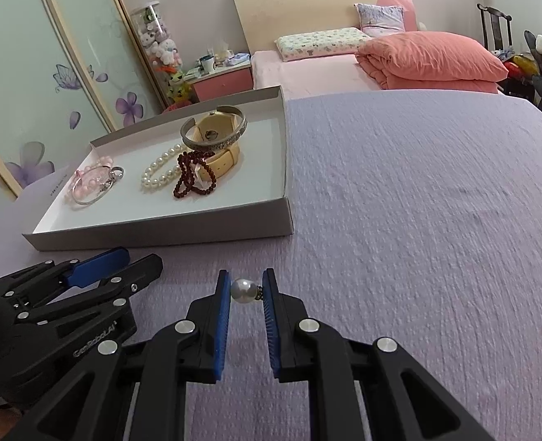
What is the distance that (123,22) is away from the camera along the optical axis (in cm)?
129.5

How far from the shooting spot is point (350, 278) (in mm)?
142

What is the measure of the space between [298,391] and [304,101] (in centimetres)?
31.6

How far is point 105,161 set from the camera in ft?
1.00

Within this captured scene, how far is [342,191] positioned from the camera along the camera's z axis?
0.618 ft

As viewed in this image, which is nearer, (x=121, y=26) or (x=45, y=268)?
(x=45, y=268)

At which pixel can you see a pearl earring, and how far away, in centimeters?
(244,290), 11.3 centimeters

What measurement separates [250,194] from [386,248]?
0.11 m

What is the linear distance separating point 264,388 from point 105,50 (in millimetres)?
1925

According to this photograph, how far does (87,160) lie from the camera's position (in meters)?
0.32

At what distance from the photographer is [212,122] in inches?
9.66

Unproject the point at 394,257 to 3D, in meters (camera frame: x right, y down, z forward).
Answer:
(0.077, 0.023, 0.144)

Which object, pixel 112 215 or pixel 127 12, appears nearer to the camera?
pixel 112 215

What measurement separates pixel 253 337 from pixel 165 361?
0.08m

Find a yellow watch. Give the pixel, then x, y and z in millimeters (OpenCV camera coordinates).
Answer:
(214, 131), at (-58, -93, 251)

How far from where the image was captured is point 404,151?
0.679 feet

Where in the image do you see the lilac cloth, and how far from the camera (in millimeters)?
[413,214], 162 millimeters

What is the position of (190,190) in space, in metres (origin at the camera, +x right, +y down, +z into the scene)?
(-0.073, -0.027, 0.223)

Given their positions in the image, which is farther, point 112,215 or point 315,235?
point 112,215

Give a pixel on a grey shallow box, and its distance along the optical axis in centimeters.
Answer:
(165, 230), 16.8 centimeters

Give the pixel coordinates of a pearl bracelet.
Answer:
[161, 172]

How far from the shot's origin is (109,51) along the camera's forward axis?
118.7cm
